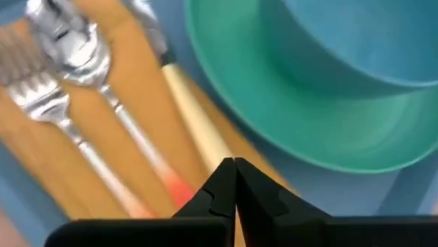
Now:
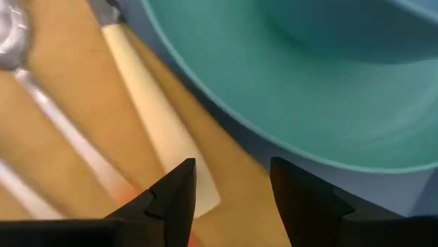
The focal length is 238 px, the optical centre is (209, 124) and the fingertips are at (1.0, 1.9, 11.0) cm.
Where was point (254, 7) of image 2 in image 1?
[266, 51]
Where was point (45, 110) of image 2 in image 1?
[119, 116]
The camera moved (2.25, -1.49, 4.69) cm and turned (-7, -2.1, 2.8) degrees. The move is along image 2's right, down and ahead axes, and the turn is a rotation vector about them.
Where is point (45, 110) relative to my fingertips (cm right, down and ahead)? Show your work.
Same point in image 1: (119, 116)
Lens distortion: small
Corrected for the turn = (119, 116) rotated by (7, 2.1, -2.8) degrees = (127, 91)
Parallax in x = 127 - 45 = 82 px
Pixels from centre = 127 - 209 = -82 px
Depth = (focal length * move right - pixels from centre * move ahead) / parallax = (238 * 2.25 - (-82) * 4.69) / 82 = (535.5 - (-384.58)) / 82 = 920.08 / 82 = 11.2 cm
Right of the camera = (x - centre x) * depth / focal length = (45 - 209) * 11.2 / 238 = -7.7 cm
Down from the camera = (y - centre y) * depth / focal length = (110 - 124) * 11.2 / 238 = -0.7 cm
Offset = (right, down, depth) - fingertips = (-7.7, -0.7, 11.2) - (1.0, 1.9, 11.0) = (-8.7, -2.6, 0.2) cm
Between the fingers? no
